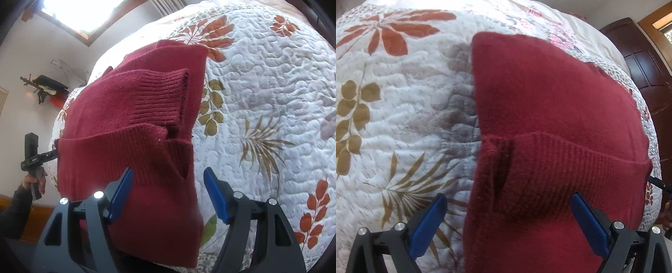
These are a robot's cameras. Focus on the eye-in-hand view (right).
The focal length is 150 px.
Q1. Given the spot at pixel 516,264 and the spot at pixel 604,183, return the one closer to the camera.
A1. the spot at pixel 516,264

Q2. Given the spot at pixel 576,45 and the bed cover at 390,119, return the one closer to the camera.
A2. the bed cover at 390,119

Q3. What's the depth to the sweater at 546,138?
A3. 12.0 centimetres

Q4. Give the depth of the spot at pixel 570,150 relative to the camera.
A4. 12.2 centimetres

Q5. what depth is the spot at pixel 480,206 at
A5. 11.1 centimetres

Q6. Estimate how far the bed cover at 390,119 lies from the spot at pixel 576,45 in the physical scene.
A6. 90.0 centimetres

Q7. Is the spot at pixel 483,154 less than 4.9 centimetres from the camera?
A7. no

